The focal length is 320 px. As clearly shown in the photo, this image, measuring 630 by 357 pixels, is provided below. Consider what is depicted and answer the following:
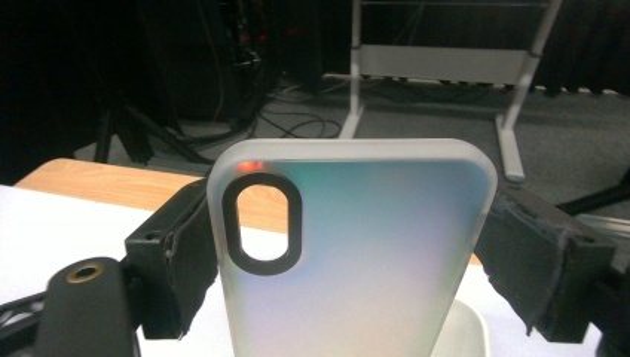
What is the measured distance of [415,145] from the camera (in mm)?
72

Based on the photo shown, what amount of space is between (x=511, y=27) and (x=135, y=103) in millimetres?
1824

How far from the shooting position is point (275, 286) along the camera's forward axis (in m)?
0.085

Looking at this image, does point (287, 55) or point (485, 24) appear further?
point (287, 55)

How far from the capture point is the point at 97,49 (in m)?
1.252

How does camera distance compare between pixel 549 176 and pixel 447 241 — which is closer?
pixel 447 241

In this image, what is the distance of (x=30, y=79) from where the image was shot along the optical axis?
3.687ft

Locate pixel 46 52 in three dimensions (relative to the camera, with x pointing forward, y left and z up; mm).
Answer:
(1160, 968, 451)

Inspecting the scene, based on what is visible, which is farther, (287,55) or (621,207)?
(287,55)

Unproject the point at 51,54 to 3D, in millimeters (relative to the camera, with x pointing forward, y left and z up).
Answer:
(1177, 966, 452)

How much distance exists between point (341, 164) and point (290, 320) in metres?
0.050

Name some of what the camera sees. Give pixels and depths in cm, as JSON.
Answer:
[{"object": "frosted translucent phone case", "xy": [357, 246], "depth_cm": 8.1}]

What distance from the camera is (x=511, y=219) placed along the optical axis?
3.06 inches

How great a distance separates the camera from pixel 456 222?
0.258 ft

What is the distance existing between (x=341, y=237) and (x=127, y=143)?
1.685 m

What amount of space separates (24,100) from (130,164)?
0.528 meters

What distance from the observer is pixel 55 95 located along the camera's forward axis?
121.8cm

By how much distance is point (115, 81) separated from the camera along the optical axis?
1355 mm
